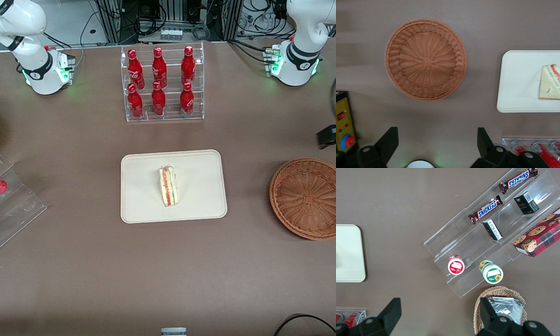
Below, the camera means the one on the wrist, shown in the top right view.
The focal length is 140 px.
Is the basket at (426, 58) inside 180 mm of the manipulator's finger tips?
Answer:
No.
